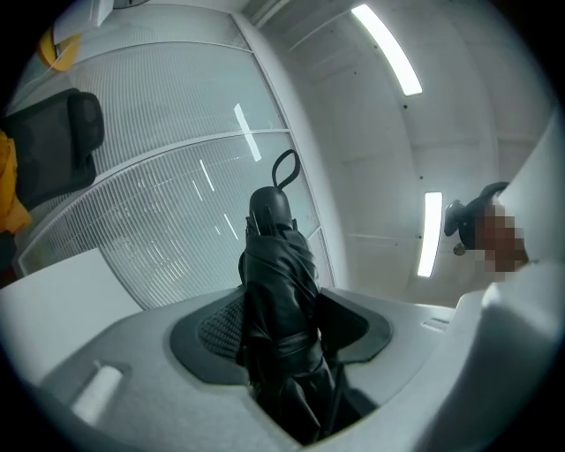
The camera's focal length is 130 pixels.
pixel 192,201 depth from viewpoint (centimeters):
67
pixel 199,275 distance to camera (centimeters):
69
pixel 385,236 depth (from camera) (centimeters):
205
